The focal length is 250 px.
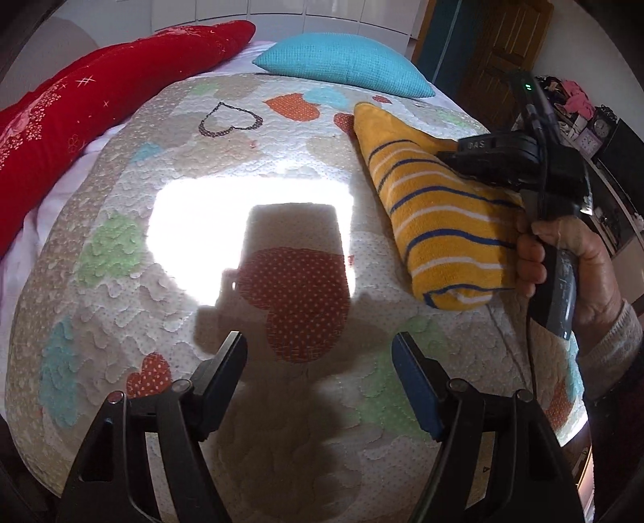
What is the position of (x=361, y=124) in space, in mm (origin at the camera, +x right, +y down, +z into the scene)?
(53, -185, 276)

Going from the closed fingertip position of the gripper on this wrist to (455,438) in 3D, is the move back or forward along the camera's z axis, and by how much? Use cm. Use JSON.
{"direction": "back", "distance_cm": 8.1}

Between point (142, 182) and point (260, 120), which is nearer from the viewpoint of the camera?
point (142, 182)

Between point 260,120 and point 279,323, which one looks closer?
point 279,323

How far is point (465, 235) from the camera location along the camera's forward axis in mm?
160

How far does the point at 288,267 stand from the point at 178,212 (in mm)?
128

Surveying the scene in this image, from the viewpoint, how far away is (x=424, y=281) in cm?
16.5

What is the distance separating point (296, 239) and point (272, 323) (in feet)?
0.250

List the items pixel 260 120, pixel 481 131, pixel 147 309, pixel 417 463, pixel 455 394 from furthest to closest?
pixel 481 131
pixel 260 120
pixel 147 309
pixel 417 463
pixel 455 394

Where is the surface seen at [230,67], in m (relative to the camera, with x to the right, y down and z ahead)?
(-0.295, -0.669, 0.578)

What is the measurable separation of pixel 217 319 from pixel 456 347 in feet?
0.609

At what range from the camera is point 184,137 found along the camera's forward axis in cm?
28.5

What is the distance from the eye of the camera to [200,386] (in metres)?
0.074

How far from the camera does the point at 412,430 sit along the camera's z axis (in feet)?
0.437

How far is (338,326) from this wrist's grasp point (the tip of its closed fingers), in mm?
42

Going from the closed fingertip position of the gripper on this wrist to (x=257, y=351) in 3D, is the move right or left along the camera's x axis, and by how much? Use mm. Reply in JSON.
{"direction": "left", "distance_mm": 41}

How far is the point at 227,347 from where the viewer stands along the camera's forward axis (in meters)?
0.103

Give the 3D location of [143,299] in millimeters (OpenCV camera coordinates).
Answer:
(-140, 25, 159)

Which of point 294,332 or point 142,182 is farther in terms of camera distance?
point 142,182

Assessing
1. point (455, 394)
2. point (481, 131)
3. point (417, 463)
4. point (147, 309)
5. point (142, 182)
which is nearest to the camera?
point (455, 394)

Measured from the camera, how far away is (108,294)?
0.152 meters

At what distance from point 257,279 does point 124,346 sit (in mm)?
119

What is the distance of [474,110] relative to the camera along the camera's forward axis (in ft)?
6.501

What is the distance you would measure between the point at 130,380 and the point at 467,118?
839 mm

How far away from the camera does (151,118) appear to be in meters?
0.306

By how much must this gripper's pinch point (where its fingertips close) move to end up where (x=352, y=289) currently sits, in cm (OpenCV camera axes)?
(2.5, -1.9, 5.7)

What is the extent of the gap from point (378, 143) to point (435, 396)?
0.249 metres
